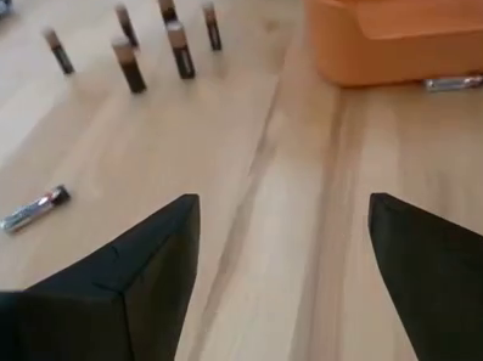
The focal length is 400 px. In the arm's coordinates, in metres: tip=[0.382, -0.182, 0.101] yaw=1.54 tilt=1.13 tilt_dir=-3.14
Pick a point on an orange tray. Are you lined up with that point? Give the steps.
Orange tray: at (428, 7)
Where the gripper would land if it went straight down: (287, 354)
Offset right in the picture ≈ 0.154 m
Offset up in the picture ≈ 0.296 m
Picture right, in the arm's axes = (cos(yaw), sin(yaw)) = (cos(1.54), sin(1.54)) = (0.031, 1.000)
Picture up, in the arm's axes = (-sin(yaw), cos(yaw)) = (-1.000, 0.031)
Move = offset right * picture right + offset up * picture up = 0.154 * (0.031, 1.000) + 0.296 * (-1.000, 0.031) = (-0.291, 0.163) m
Target = tip + move = (0.382, -0.182) + (-0.291, 0.163) = (0.091, -0.019) m
Distance to move = sqrt((-0.291)^2 + 0.163^2) = 0.334 m
Lined up (within 0.02 m)? 0.334 >= 0.02, so no
